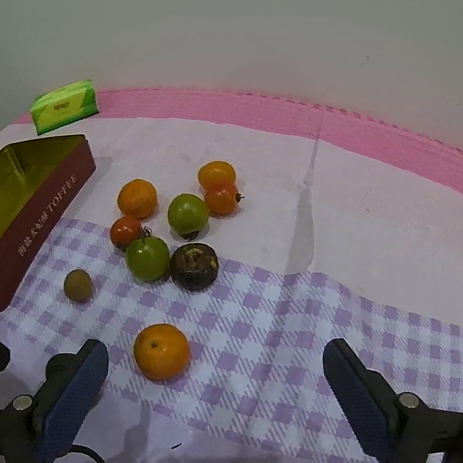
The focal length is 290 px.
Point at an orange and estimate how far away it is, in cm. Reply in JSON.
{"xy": [160, 347], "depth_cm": 17.1}
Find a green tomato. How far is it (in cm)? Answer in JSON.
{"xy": [147, 257], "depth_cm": 21.5}
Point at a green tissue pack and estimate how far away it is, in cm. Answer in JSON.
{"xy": [72, 103], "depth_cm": 42.8}
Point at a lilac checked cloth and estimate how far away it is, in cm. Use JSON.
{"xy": [255, 387], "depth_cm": 18.0}
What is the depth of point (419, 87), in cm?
34.5
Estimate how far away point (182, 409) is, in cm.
17.1
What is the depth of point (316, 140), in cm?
37.0
